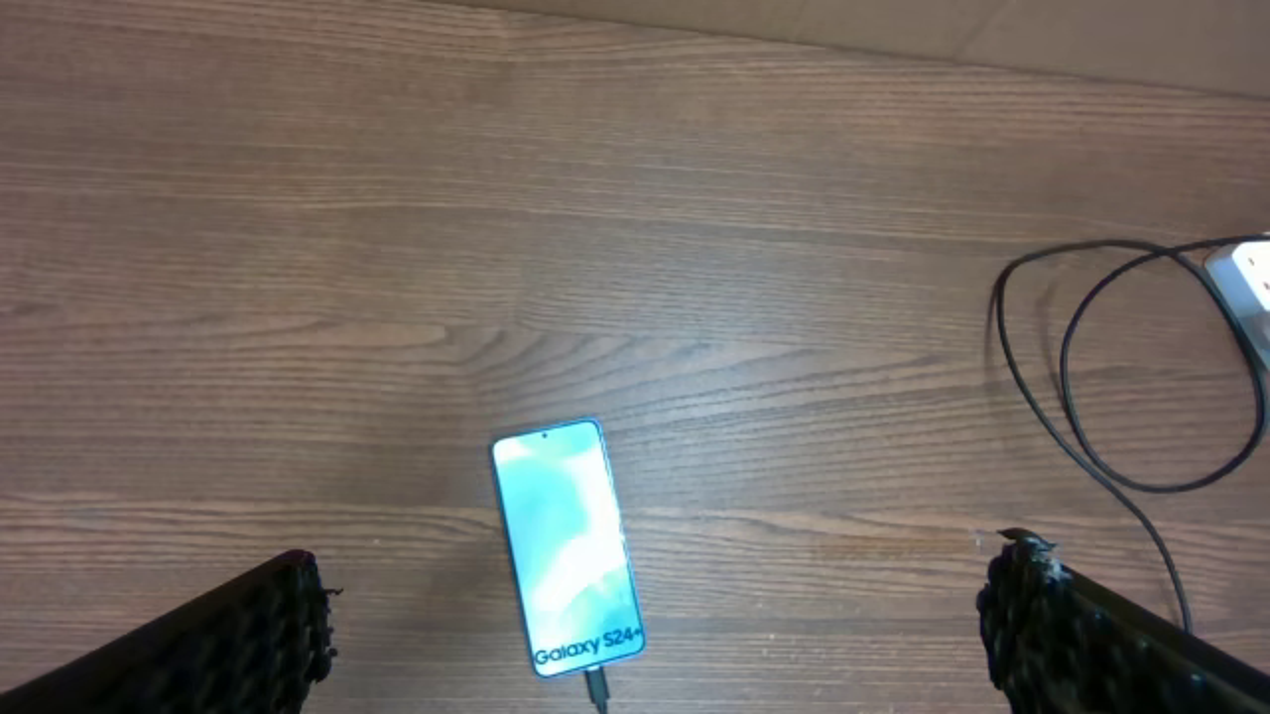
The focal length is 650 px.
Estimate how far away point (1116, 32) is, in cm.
51.0
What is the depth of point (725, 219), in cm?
49.3
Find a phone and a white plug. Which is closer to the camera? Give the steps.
Phone: at (552, 476), depth: about 43.3 cm
White plug: at (1237, 266), depth: about 51.6 cm
Compare the depths: 43.3 < 51.6
Answer: phone
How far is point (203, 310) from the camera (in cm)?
43.1
